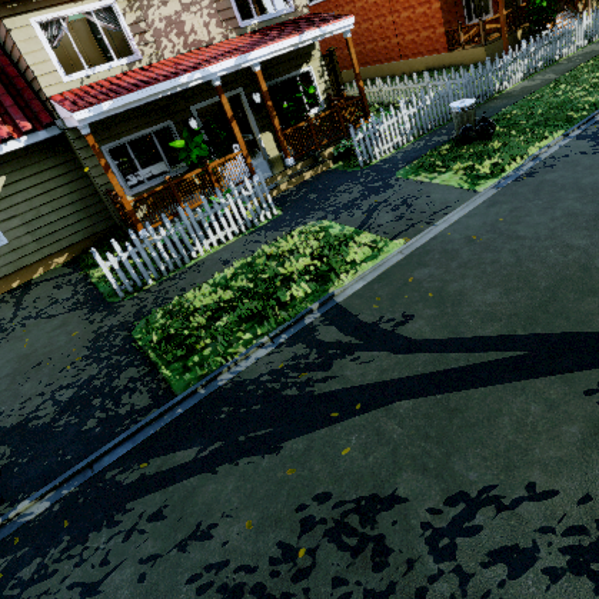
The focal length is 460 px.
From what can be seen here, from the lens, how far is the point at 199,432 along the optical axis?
5.97 m

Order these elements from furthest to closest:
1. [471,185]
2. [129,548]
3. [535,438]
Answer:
[471,185] → [129,548] → [535,438]

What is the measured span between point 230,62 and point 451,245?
752 centimetres

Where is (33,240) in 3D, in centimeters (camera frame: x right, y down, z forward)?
(-698, -161, 1298)

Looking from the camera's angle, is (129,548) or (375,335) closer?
(129,548)

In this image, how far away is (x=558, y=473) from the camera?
12.5 ft

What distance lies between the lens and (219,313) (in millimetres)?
8241

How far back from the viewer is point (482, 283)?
6.40 meters

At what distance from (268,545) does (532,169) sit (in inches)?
339

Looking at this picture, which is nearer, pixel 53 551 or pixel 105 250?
pixel 53 551

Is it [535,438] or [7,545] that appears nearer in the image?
[535,438]

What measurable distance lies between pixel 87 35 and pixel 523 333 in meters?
16.4

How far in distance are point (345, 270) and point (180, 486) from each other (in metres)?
4.35

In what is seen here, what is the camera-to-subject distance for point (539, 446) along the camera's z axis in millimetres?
4076

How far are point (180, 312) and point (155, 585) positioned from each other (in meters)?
4.96

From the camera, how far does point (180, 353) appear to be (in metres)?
7.55

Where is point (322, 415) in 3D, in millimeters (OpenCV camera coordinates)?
(295, 1342, 5427)

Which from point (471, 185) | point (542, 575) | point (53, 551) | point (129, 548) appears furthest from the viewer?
point (471, 185)

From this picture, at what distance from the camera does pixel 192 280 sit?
31.8 ft

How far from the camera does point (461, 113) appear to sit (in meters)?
11.1

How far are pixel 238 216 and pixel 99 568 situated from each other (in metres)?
7.63

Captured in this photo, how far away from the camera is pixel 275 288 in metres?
8.32

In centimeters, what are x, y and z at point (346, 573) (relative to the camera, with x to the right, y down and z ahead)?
(41, 224, 385)
